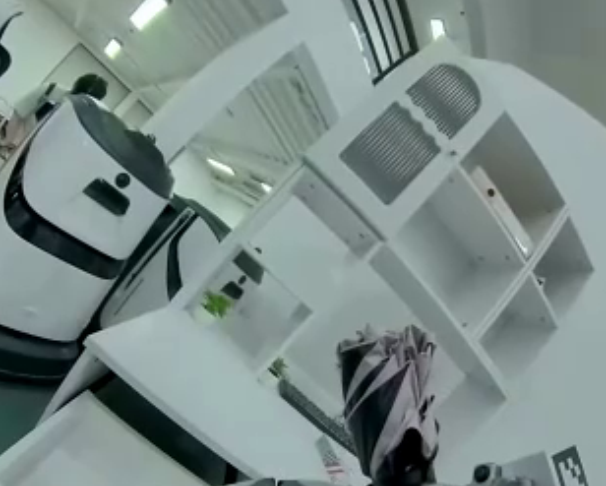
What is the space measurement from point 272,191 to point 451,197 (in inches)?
22.94

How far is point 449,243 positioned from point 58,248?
136.7 cm

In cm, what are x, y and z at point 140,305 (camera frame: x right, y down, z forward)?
(-77.0, 26.6, 126.6)

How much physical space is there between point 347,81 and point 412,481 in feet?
8.689

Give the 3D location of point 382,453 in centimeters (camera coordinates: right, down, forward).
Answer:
(5.8, 13.5, 16.1)

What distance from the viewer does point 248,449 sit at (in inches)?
14.69

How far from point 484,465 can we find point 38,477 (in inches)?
21.29

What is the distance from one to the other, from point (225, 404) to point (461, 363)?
2.996ft

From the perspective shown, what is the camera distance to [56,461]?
0.263 m

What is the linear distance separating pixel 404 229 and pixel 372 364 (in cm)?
92.0

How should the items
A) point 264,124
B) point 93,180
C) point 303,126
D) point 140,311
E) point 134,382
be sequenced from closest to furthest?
point 134,382
point 93,180
point 140,311
point 303,126
point 264,124

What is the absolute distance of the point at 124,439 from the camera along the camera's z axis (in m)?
0.355

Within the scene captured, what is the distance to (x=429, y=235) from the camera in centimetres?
107.0

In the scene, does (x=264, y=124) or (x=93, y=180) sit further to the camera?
(x=264, y=124)

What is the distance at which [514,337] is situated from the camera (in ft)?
3.266

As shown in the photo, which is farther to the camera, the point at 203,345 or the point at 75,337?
the point at 75,337

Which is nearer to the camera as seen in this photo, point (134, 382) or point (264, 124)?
point (134, 382)

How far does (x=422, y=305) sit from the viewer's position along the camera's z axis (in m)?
0.902

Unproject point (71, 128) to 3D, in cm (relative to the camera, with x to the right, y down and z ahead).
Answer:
(-70.1, -41.1, 80.7)

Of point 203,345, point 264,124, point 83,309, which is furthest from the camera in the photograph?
point 264,124

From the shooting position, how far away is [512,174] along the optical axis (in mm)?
1004

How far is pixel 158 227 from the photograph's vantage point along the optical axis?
1.470 metres

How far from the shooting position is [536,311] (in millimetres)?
928
